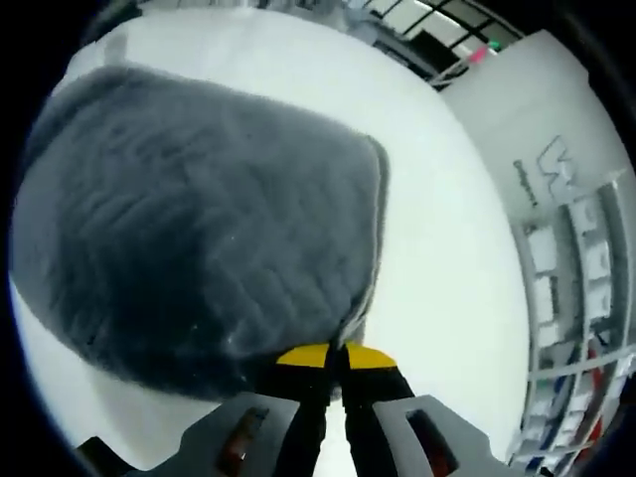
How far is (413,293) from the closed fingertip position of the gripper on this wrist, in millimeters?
74

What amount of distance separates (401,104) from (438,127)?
148 mm

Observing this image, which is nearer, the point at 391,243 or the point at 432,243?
the point at 391,243

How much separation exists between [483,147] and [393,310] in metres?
2.522

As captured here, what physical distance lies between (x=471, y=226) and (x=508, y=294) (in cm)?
23.9

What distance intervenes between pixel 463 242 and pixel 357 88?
0.880ft

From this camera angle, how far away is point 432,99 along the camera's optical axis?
20.07 inches

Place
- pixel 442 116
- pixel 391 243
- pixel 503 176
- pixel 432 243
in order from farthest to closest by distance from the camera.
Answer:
pixel 503 176
pixel 442 116
pixel 432 243
pixel 391 243

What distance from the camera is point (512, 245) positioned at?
0.508m

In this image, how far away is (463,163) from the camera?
1.314 feet

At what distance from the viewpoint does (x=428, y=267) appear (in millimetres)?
190

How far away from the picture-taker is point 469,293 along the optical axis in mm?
229

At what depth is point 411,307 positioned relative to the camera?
16.3cm

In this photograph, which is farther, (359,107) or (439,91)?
(439,91)

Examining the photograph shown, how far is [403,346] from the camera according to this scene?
14.7 centimetres

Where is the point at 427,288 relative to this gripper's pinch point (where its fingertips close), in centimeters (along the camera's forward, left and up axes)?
(5.3, -7.9, 1.7)

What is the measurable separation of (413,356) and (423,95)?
658 mm

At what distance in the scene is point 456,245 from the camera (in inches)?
9.41

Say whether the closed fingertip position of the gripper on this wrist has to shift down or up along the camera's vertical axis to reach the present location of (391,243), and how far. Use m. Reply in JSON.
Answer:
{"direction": "up", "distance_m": 0.059}

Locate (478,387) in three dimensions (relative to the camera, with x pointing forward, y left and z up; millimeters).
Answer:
(201, -215, -204)

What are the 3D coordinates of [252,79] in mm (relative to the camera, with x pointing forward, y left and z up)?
(147, 77, 166)

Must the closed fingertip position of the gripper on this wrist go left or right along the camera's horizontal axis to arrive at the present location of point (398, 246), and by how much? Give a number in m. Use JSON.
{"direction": "right", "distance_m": 0.046}

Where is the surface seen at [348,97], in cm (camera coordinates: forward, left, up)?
(21.6, -2.1, 18.8)

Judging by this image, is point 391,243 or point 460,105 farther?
point 460,105

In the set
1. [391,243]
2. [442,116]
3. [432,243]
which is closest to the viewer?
[391,243]

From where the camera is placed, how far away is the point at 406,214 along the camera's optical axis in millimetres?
195

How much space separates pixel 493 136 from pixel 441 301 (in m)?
2.466
